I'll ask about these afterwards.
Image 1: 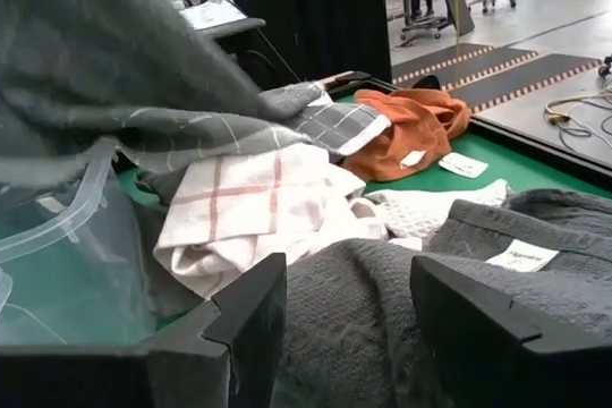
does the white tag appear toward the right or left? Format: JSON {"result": "right"}
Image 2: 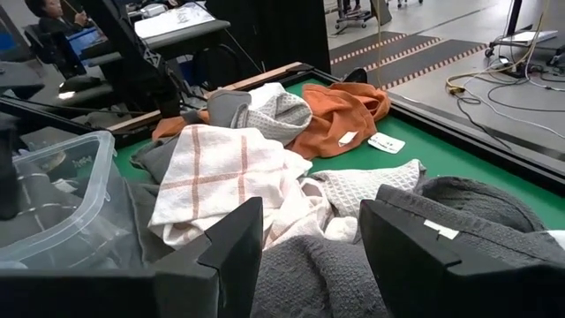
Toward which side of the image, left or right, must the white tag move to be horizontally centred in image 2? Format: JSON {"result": "left"}
